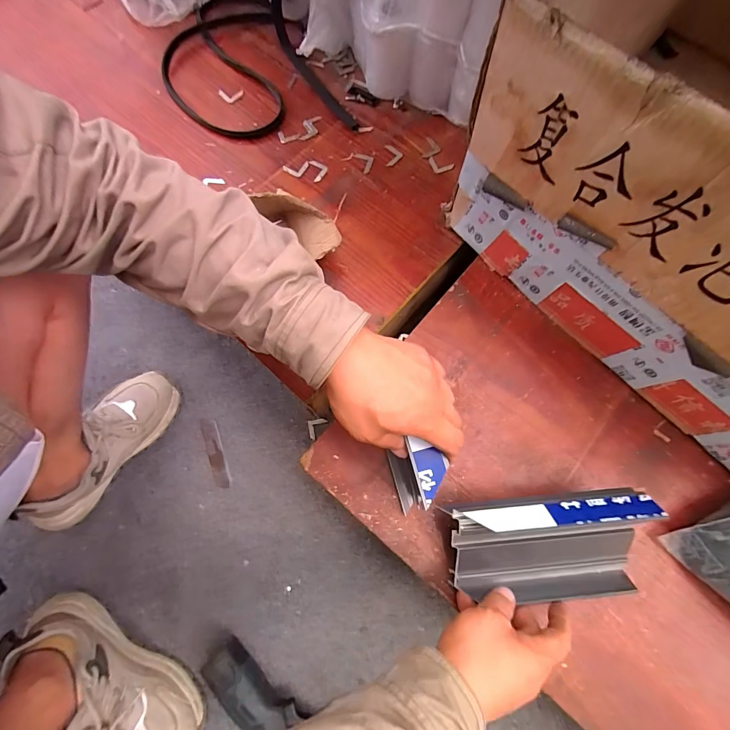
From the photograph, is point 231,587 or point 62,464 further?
point 231,587

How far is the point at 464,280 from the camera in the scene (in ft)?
1.601

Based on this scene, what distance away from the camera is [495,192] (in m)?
0.390

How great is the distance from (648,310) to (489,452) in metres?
0.214

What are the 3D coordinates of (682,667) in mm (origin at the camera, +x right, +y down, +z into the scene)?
(326, 310, 381)

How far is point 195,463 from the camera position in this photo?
0.587 meters

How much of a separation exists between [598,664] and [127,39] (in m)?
1.044

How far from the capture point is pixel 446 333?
1.530 ft

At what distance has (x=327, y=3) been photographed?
53.7 cm

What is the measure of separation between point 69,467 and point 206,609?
27.3 cm

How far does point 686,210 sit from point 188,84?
67.6 cm

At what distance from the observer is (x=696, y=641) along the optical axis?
1.265ft

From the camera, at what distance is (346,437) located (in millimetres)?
436

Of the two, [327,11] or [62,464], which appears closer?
[62,464]

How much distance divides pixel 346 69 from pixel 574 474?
0.680m

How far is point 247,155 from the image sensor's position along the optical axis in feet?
1.818

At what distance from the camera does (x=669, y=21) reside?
1.711ft

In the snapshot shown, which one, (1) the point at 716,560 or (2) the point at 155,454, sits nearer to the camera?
(1) the point at 716,560

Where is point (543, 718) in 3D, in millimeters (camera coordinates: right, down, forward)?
(240, 476, 499)

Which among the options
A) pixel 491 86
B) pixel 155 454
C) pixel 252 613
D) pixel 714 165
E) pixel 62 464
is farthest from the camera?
pixel 155 454

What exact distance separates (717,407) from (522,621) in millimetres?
290

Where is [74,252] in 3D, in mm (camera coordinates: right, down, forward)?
(-203, -79, 259)

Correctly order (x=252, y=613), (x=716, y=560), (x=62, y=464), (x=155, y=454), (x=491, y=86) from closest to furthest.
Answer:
1. (x=491, y=86)
2. (x=716, y=560)
3. (x=62, y=464)
4. (x=252, y=613)
5. (x=155, y=454)
